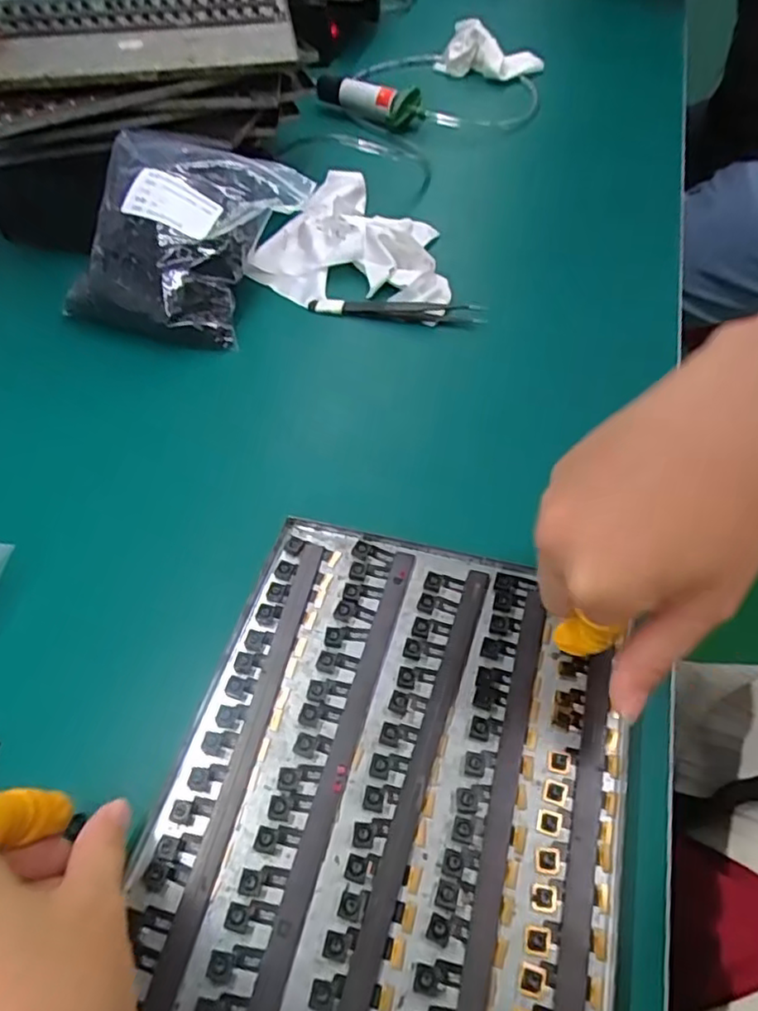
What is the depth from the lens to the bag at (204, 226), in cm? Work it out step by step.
Edges: (221, 148), (161, 341)
True size across the line of sight ≈ 14.5 cm
Size in the image = √((221 − 161)² + (341 − 148)²) = 202 px
Focal length ≈ 630 px
Distance from the camera = focal length × true size / size in the image = 630 × 14.5 / 202 = 45.2 cm
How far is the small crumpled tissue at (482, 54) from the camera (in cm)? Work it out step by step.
Edges: (455, 25), (542, 71)
True size across the line of sight ≈ 10.9 cm
Size in the image = √((542 − 455)² + (71 − 25)²) = 98 px
Distance from the camera = focal length × true size / size in the image = 630 × 10.9 / 98 = 70.1 cm
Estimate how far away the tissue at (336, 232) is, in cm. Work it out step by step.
Edges: (247, 276), (445, 277)
True size across the line of sight ≈ 15.5 cm
Size in the image = √((445 − 247)² + (277 − 276)²) = 198 px
Distance from the camera = focal length × true size / size in the image = 630 × 15.5 / 198 = 49.3 cm
